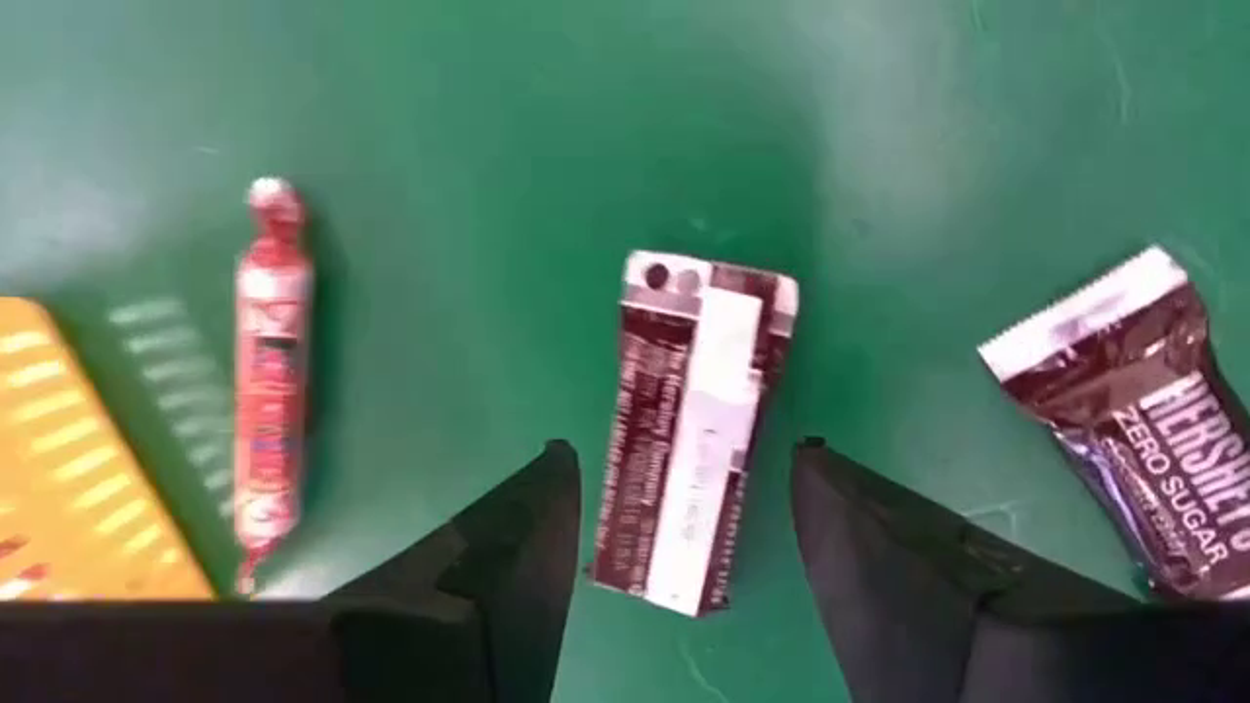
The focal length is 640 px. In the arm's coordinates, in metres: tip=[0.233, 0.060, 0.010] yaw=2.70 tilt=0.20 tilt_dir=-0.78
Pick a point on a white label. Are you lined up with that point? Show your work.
White label: at (698, 372)
Where the gripper would land: (693, 450)
Gap right in the picture ≈ 0.000 m
Gap up in the picture ≈ 0.014 m
Picture right, in the arm's axes = (cos(yaw), sin(yaw)) = (cos(2.70), sin(2.70)) = (-0.904, 0.427)
Picture up, in the arm's axes = (-sin(yaw), cos(yaw)) = (-0.427, -0.904)
Move = gap right × picture right + gap up × picture up = 0.000 × (-0.904, 0.427) + 0.014 × (-0.427, -0.904) = (-0.006, -0.013) m
Target = tip + move = (0.233, 0.060) + (-0.006, -0.013) = (0.227, 0.047) m
Distance to move = √((-0.006)² + (-0.013)²) = 0.014 m
Lined up (within 0.02 m)? 0.014 < 0.02, so yes
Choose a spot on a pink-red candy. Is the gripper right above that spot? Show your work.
Pink-red candy: at (274, 409)
Where the gripper would land: (693, 450)
Gap right in the picture ≈ -0.085 m
Gap up in the picture ≈ 0.003 m
Picture right, in the arm's axes = (cos(yaw), sin(yaw)) = (cos(2.70), sin(2.70)) = (-0.904, 0.427)
Picture up, in the arm's axes = (-sin(yaw), cos(yaw)) = (-0.427, -0.904)
Move = gap right × picture right + gap up × picture up = -0.085 × (-0.904, 0.427) + 0.003 × (-0.427, -0.904) = (0.076, -0.039) m
Target = tip + move = (0.233, 0.060) + (0.076, -0.039) = (0.309, 0.021) m
Distance to move = √(0.076² + (-0.039)²) = 0.085 m
Lined up (within 0.02 m)? 0.085 ≥ 0.02, so no
